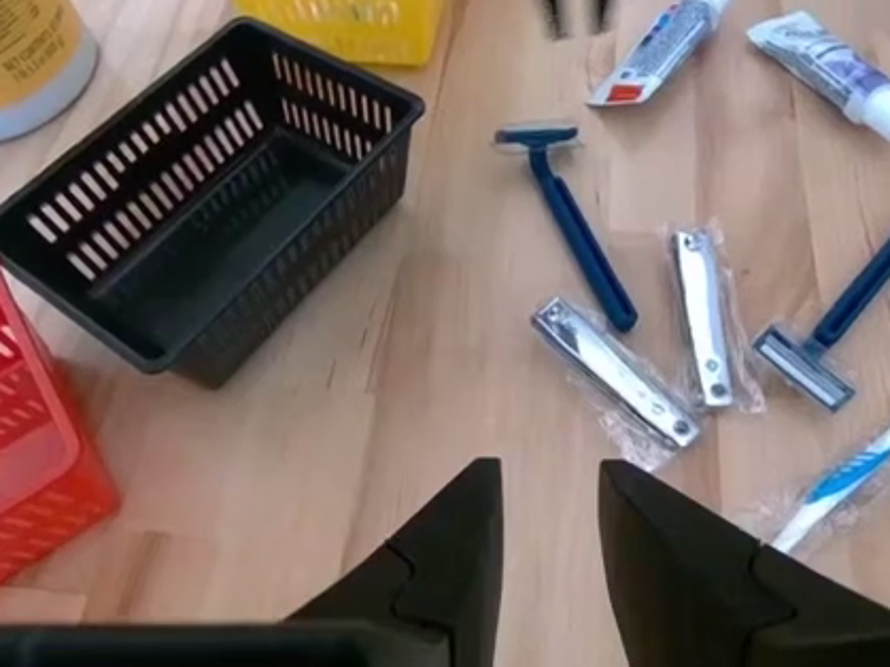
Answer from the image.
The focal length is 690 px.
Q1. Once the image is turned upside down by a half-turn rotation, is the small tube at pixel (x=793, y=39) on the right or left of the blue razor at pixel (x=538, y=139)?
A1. left

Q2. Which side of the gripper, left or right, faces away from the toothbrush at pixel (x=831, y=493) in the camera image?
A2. left

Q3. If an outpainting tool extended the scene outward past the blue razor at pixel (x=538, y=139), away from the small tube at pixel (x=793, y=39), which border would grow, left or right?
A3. left

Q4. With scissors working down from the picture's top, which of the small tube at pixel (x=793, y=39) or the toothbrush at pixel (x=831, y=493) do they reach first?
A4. the small tube

